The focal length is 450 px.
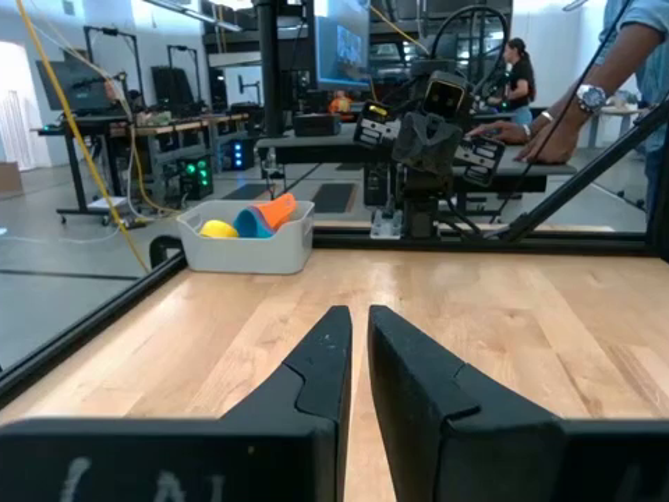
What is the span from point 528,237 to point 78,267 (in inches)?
126.20

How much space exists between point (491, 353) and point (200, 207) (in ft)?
1.660

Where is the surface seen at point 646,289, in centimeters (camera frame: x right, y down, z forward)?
(39.3, 4.9, 58.0)

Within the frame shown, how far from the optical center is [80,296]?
2676 mm

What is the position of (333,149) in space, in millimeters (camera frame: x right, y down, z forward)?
(-4, -253, 1136)

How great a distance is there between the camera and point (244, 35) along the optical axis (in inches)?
209.68

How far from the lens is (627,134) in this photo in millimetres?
658

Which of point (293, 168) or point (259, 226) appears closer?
point (259, 226)

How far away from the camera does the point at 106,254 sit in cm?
337.4

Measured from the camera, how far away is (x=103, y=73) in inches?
162.36

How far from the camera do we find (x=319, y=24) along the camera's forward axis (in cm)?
103.8

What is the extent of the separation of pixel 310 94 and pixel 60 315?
2078mm

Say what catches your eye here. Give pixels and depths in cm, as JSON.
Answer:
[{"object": "cups", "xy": [254, 218], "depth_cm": 68.4}]

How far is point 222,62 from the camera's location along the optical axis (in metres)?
5.334

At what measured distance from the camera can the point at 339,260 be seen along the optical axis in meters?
0.715

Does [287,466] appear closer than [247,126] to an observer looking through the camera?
Yes

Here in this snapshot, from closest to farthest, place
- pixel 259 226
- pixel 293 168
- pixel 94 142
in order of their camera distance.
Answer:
1. pixel 259 226
2. pixel 293 168
3. pixel 94 142

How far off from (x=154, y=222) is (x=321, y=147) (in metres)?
3.393
